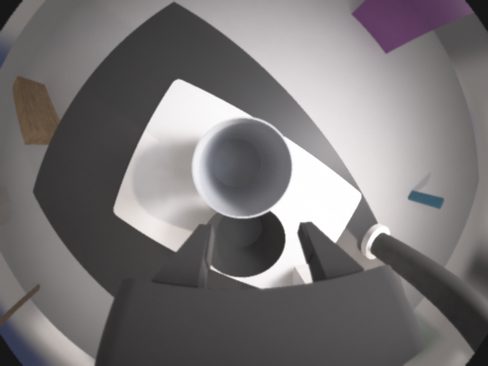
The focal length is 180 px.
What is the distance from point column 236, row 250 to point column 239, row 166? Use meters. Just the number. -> 0.148
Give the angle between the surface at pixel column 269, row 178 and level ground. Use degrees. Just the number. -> 87
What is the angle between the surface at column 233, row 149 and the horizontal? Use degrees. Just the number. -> 0
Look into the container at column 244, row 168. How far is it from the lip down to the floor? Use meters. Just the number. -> 0.132
